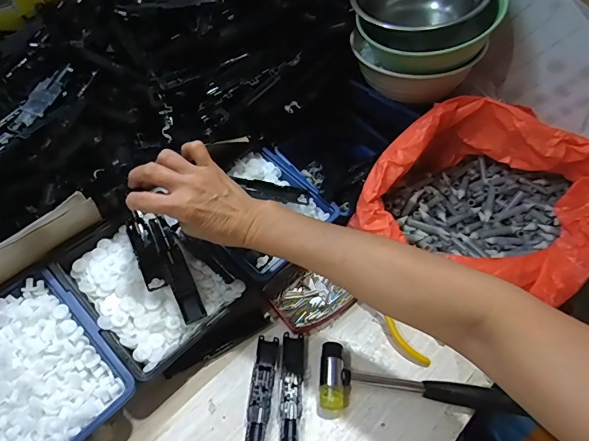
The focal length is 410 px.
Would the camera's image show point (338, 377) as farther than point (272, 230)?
Yes

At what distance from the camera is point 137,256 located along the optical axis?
0.42 m

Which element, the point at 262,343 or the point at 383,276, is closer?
the point at 383,276

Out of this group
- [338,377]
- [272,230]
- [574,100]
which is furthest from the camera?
[574,100]

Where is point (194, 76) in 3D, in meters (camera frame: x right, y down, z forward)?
(-0.116, -0.167, 0.463)

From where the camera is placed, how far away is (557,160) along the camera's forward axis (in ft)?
1.57

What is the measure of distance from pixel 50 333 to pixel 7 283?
7.4 cm

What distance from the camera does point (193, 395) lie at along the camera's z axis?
423 mm

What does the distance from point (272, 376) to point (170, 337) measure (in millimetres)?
112

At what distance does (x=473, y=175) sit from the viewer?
0.57m

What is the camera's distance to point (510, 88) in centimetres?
55.4

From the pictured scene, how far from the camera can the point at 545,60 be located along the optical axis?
0.52 m

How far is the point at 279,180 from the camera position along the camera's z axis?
0.54 meters

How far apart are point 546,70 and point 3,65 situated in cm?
65.4

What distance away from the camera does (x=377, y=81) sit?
550mm

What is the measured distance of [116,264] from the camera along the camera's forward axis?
42.1 centimetres

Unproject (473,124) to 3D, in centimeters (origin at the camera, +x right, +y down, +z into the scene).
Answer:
(21.8, -11.9, 51.3)

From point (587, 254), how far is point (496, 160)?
0.15 m

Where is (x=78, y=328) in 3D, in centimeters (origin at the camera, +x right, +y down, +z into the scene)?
(-20.2, 10.1, 38.3)

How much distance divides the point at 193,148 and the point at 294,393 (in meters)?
0.26

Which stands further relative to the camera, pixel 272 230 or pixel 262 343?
pixel 262 343

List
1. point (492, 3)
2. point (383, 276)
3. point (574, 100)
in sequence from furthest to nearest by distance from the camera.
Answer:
point (574, 100)
point (492, 3)
point (383, 276)

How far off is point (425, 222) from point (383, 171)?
0.09 m
